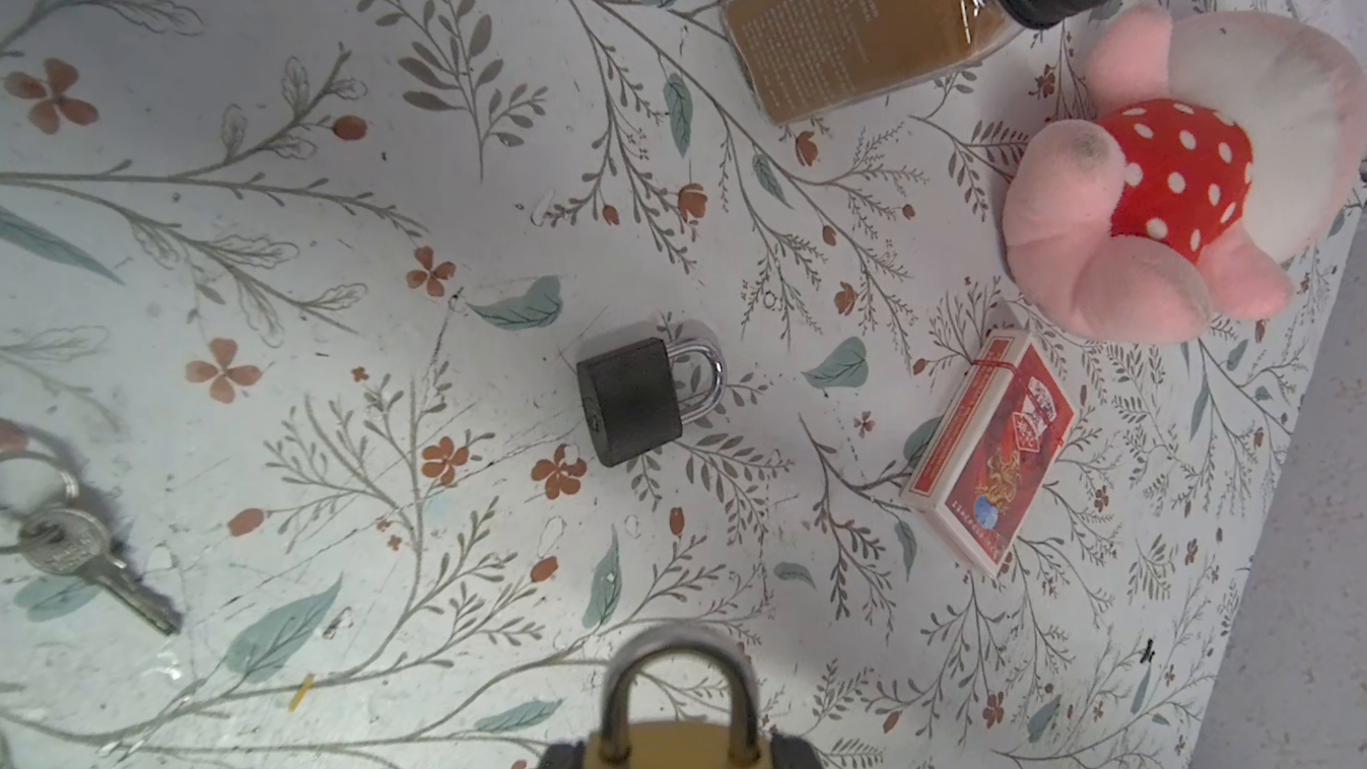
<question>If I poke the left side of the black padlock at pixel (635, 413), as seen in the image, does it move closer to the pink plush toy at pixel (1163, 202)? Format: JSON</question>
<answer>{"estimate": "yes"}</answer>
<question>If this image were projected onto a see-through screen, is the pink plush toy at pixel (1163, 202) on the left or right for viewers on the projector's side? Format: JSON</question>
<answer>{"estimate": "right"}</answer>
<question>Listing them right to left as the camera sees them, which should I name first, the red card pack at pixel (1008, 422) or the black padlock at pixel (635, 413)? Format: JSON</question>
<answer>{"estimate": "the red card pack"}</answer>
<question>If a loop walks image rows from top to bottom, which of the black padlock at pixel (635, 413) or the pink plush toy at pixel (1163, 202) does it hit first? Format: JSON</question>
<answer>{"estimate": "the pink plush toy"}</answer>
